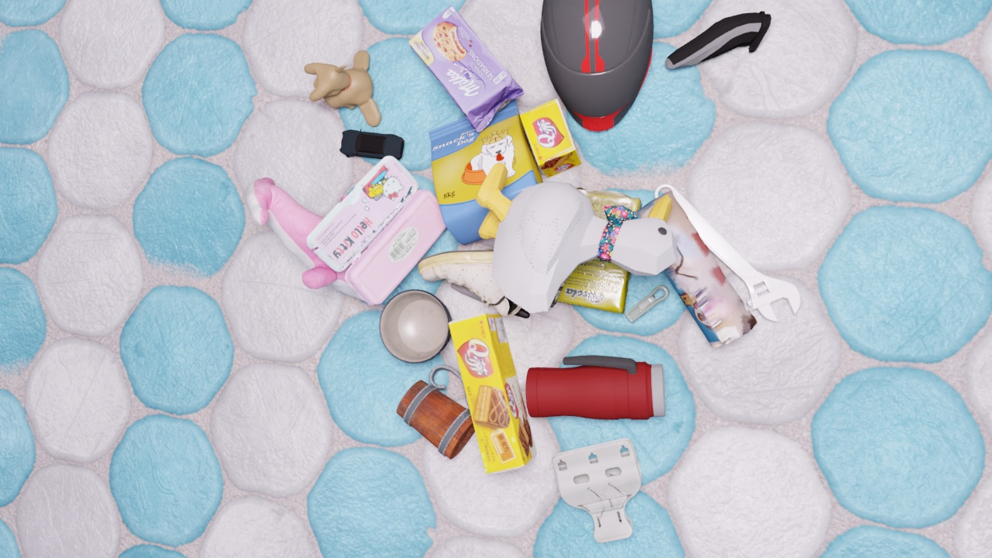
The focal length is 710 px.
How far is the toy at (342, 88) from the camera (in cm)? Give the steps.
Endpoints: (359, 50), (373, 127)
Real size ≈ 12.7 cm
Size in the image = √((373 − 359)² + (127 − 50)²) = 78 px
Depth = focal length × real size / size in the image = 710 × 12.7 / 78 = 115.6 cm
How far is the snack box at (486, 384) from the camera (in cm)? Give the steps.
Endpoints: (475, 317), (512, 470)
Real size ≈ 23.8 cm
Size in the image = √((512 − 475)² + (470 − 317)²) = 157 px
Depth = focal length × real size / size in the image = 710 × 23.8 / 157 = 107.6 cm
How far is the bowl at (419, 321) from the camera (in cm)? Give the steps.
Endpoints: (414, 289), (414, 363)
Real size ≈ 11.8 cm
Size in the image = 363 − 289 = 74 px
Depth = focal length × real size / size in the image = 710 × 11.8 / 74 = 113.2 cm
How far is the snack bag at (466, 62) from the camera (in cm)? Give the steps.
Endpoints: (428, 23), (499, 109)
Real size ≈ 17.7 cm
Size in the image = √((499 − 428)² + (109 − 23)²) = 112 px
Depth = focal length × real size / size in the image = 710 × 17.7 / 112 = 112.2 cm
